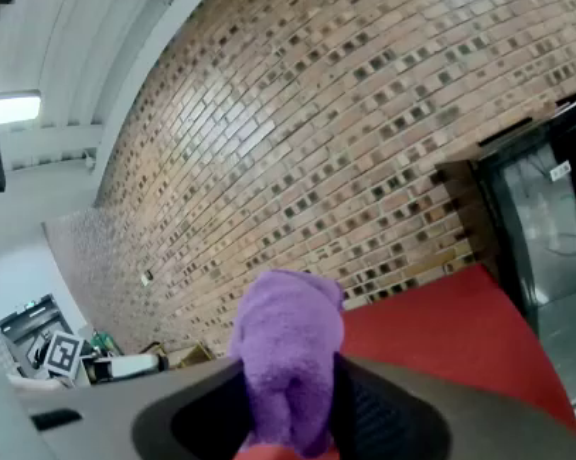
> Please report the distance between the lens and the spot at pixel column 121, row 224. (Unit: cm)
Approx. 171.8 cm
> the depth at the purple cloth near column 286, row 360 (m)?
Approx. 0.081 m
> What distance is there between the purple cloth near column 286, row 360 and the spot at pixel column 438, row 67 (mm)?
Approx. 995 mm
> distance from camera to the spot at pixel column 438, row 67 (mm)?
Approx. 584 mm
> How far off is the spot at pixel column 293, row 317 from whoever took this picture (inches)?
Approx. 3.7 in
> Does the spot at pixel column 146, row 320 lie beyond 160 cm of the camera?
Yes
